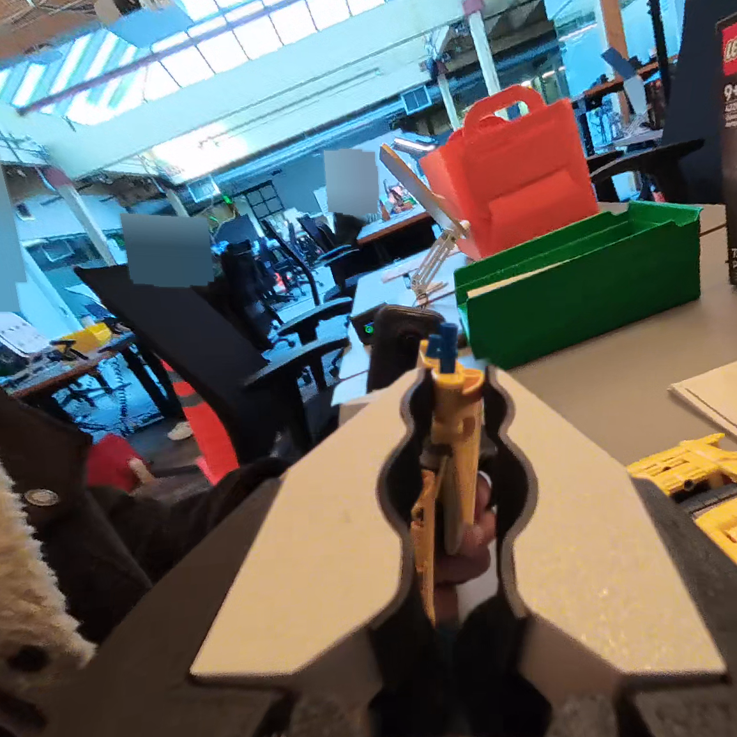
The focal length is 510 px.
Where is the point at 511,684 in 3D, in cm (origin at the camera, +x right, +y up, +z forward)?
(6.7, -14.9, 21.9)

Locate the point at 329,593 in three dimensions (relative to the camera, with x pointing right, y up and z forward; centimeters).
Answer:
(-0.5, -3.2, 7.2)

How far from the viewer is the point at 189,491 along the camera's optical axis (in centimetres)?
277.0

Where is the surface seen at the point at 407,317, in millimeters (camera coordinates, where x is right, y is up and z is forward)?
(26, 30, 314)

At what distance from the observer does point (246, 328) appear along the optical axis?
3830 millimetres

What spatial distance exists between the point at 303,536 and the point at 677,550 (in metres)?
0.059

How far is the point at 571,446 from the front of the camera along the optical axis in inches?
3.80

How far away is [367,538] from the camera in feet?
0.266

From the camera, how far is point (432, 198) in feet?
3.399

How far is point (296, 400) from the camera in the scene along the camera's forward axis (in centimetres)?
113.4

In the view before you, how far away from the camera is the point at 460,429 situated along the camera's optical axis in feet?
0.450

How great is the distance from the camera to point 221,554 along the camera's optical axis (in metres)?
0.083

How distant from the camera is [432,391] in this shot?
0.134m
